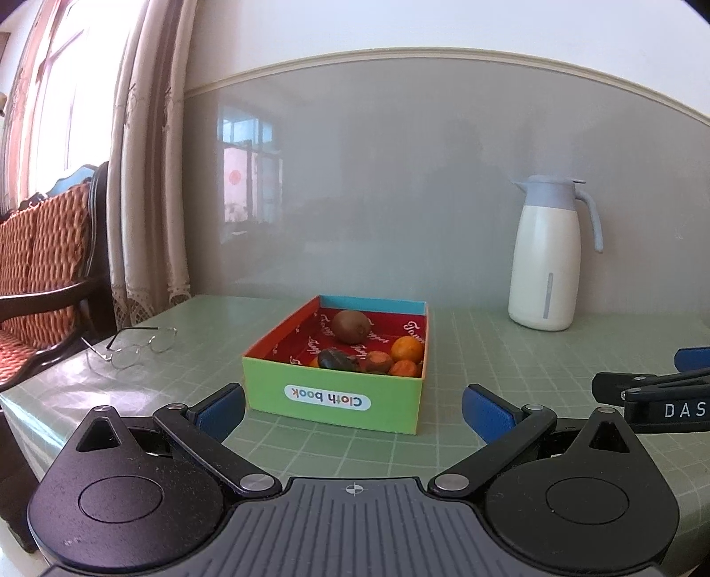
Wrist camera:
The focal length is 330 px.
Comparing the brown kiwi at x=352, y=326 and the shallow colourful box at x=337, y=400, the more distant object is the brown kiwi.
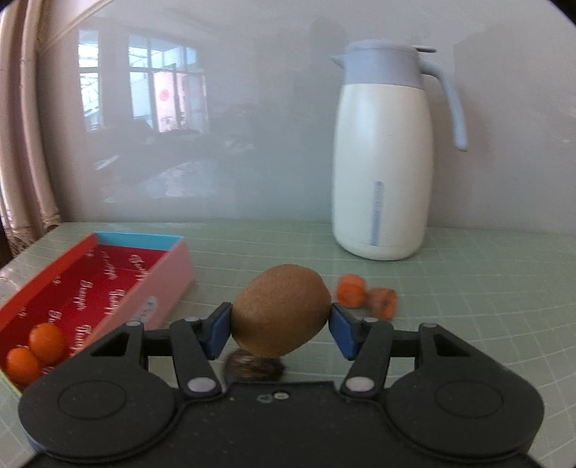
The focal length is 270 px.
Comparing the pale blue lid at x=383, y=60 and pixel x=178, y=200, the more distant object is pixel x=178, y=200.
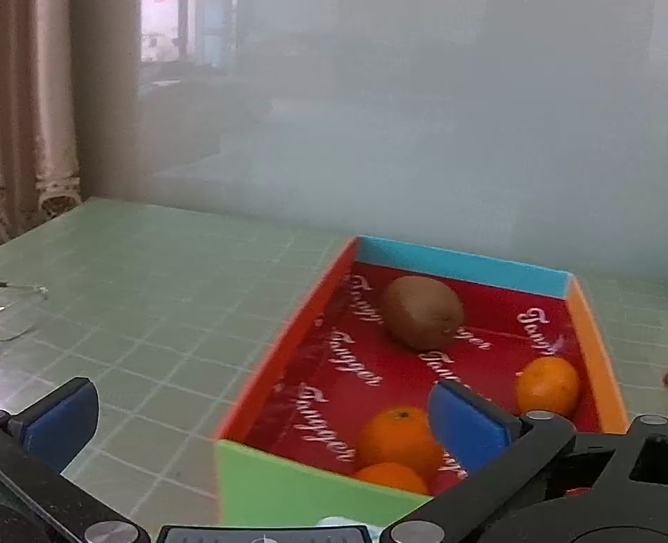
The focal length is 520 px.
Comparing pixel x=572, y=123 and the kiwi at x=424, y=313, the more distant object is pixel x=572, y=123.
